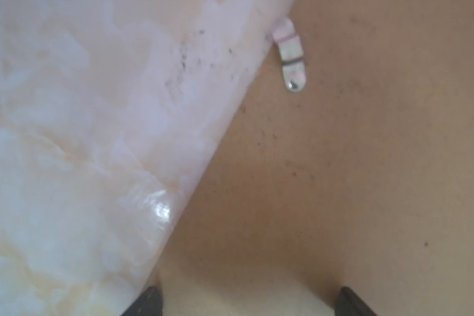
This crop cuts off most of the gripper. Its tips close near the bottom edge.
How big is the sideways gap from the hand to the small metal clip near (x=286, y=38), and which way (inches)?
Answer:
right 0.6 inches
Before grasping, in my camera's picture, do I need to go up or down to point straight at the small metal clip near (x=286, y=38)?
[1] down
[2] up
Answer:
[2] up
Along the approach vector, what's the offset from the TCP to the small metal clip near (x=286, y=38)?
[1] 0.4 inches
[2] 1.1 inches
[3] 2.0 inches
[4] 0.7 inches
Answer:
[2] 1.1 inches
